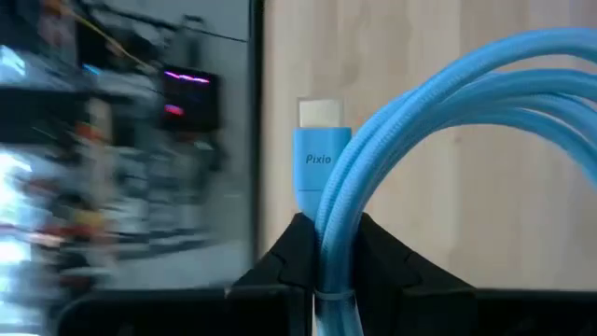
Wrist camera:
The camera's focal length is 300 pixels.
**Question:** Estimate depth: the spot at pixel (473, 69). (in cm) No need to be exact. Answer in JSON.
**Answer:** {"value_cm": 8}

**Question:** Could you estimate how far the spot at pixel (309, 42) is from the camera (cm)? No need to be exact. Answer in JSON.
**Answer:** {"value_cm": 40}

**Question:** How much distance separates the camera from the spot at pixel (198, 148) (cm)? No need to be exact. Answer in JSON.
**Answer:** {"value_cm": 271}

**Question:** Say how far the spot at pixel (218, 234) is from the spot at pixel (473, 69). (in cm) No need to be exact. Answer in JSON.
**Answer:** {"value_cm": 264}

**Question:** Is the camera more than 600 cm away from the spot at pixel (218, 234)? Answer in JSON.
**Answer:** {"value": false}

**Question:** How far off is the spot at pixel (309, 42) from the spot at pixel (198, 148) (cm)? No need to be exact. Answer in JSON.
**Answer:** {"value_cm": 250}

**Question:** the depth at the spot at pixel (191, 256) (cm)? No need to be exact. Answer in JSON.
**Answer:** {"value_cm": 300}

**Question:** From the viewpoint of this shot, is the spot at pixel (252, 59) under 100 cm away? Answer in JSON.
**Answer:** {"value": true}

